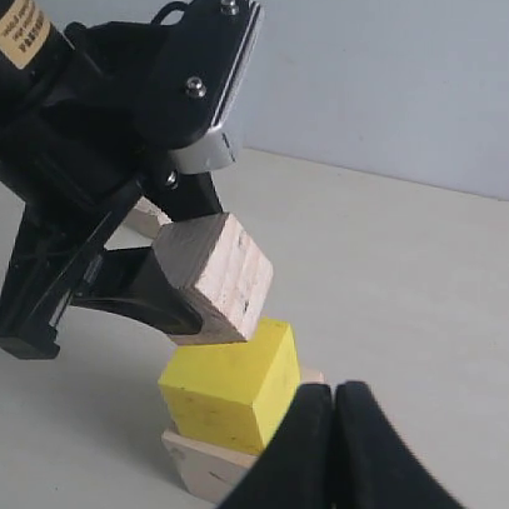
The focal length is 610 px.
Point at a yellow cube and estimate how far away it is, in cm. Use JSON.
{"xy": [229, 393], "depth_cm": 33.9}
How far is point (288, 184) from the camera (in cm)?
71.3
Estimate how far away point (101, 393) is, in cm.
52.2
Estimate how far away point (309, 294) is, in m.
0.58
